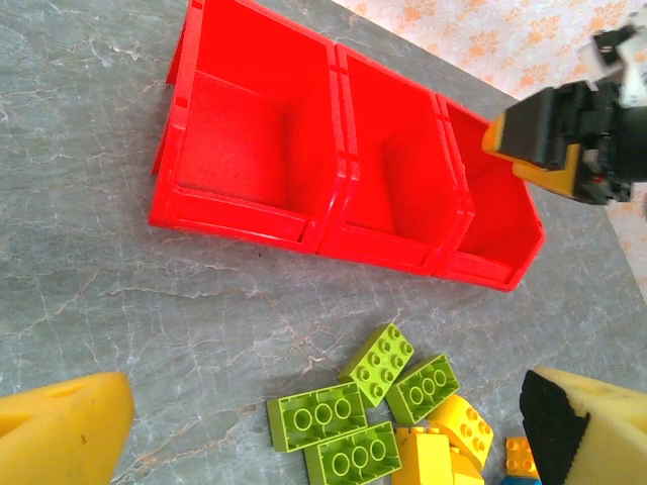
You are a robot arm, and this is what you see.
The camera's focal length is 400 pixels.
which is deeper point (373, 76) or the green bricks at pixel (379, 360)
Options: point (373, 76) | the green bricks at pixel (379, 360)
point (373, 76)
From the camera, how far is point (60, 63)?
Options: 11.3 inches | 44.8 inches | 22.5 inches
11.3 inches
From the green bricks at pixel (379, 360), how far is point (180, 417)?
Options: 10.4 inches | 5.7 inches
5.7 inches
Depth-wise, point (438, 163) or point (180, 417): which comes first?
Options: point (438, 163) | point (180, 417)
point (180, 417)
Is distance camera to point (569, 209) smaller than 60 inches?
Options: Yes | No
Yes
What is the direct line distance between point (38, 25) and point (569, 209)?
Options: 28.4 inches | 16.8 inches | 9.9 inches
28.4 inches
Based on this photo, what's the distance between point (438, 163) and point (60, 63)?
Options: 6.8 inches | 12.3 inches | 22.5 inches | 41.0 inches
12.3 inches
